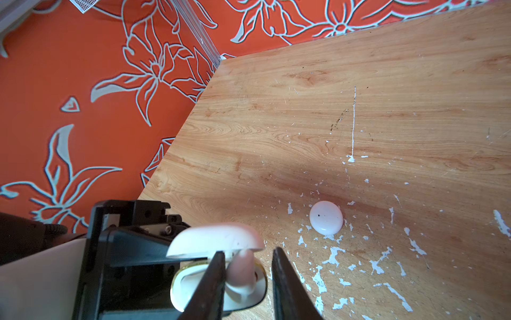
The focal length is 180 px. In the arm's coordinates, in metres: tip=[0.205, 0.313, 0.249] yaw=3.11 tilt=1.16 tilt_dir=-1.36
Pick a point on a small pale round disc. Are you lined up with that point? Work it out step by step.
Small pale round disc: pixel (325, 216)
Going straight down, the gripper lands at: (247, 256)
Error right in the picture: about 0.022 m
Error up in the picture: about 0.078 m
Picture right, in the arm's axes = (cos(yaw), sin(yaw)) = (cos(3.11), sin(3.11)) = (-1.000, 0.032)
Picture up, in the arm's axes = (-sin(yaw), cos(yaw)) = (-0.032, -1.000)
Move = error right * picture right + error up * picture up = 0.022 * (-1.000, 0.032) + 0.078 * (-0.032, -1.000) = (-0.024, -0.077) m
Goal = tip + move = (0.205, 0.313) + (-0.024, -0.077) = (0.181, 0.236) m
Length of the move = sqrt((-0.024)^2 + (-0.077)^2) = 0.081 m
Lined up (within 0.02 m)? 0.081 >= 0.02, so no
